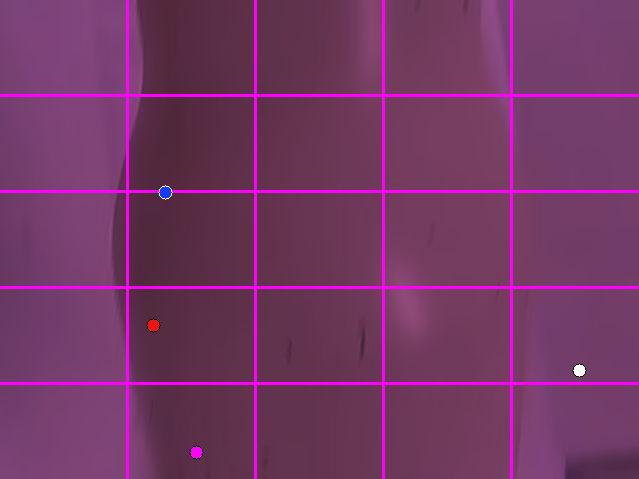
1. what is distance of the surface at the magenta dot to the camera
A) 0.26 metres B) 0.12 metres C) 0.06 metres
B
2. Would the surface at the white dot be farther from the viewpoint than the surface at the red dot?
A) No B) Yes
B
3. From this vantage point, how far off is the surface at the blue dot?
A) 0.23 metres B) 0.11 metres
B
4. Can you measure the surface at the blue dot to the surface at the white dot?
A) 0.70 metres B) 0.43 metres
A
